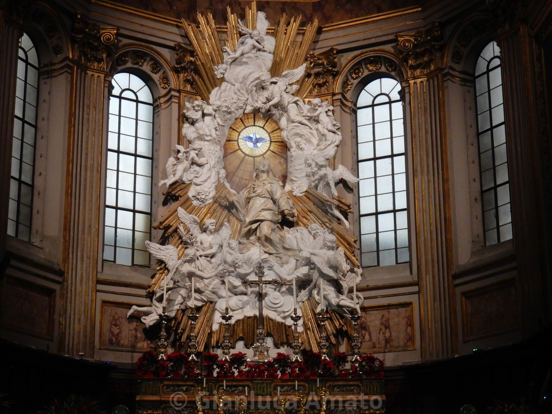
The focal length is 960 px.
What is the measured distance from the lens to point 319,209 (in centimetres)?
1892

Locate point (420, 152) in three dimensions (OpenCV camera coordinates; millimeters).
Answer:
(2866, -1079, 19078)

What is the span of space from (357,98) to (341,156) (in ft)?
5.07

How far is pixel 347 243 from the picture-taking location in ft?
61.5

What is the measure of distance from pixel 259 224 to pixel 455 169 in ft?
12.9

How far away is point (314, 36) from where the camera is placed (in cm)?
2020

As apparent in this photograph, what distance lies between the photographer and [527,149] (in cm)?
1661

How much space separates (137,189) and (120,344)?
10.8 feet

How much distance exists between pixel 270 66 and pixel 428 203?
4284 mm

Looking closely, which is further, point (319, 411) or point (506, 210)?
point (506, 210)

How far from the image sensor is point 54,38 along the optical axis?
18750 mm

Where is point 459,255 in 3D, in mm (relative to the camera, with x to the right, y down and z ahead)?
(3441, 903, 18094)

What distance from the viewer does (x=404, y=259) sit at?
19062 millimetres

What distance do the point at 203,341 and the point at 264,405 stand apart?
289cm

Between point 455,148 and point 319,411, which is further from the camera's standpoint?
point 455,148

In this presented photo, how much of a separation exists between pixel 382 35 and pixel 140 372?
8.97m

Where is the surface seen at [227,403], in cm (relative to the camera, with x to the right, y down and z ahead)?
(-75, 307, 1503)

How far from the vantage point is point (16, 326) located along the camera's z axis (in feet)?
53.6

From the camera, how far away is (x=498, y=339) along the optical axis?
16844 millimetres

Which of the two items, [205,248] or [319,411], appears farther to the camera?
[205,248]

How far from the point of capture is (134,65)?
20062mm
